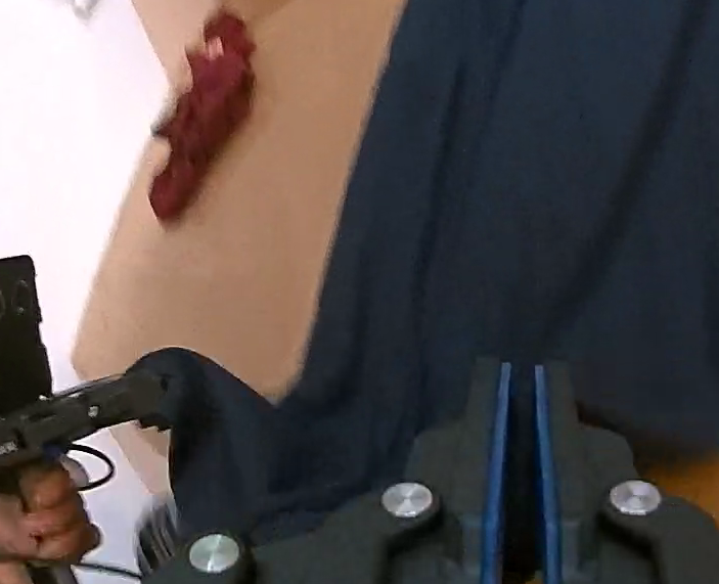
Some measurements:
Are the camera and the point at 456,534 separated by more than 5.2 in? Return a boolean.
False
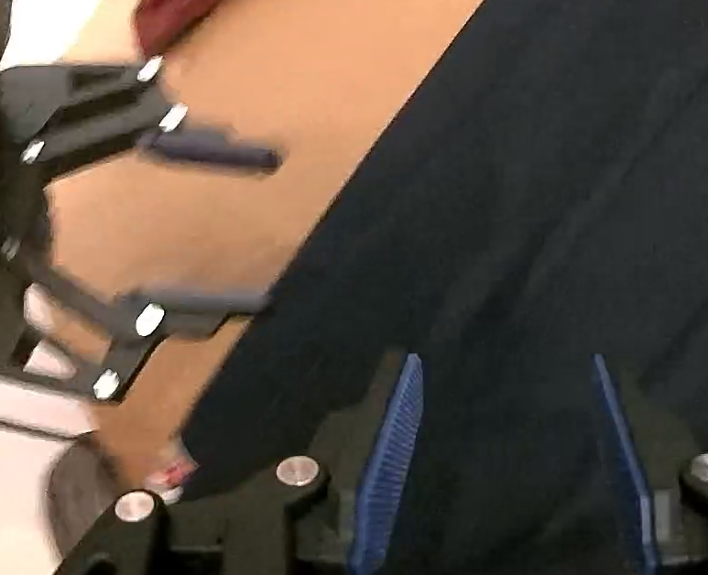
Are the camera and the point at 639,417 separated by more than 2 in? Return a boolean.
True
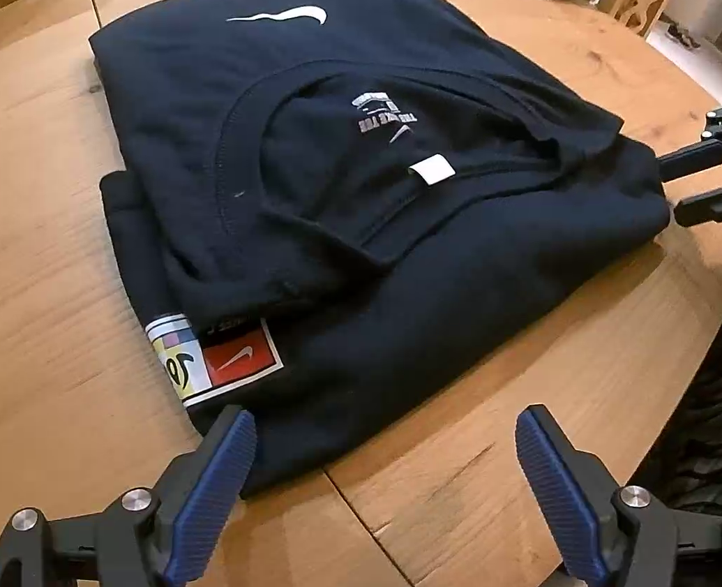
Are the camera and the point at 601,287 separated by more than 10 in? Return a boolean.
False
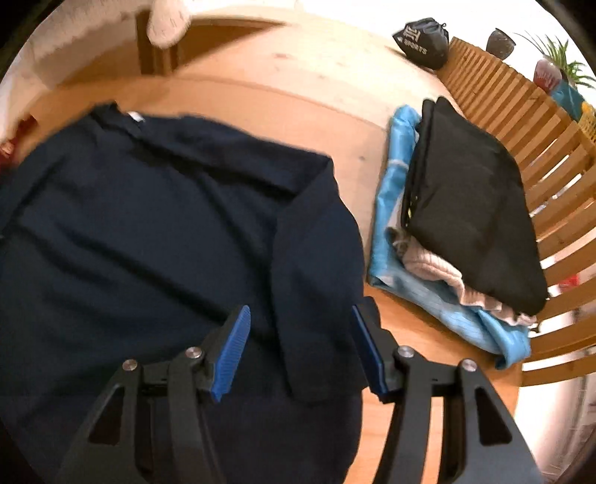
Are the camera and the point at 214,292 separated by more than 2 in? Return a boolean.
True
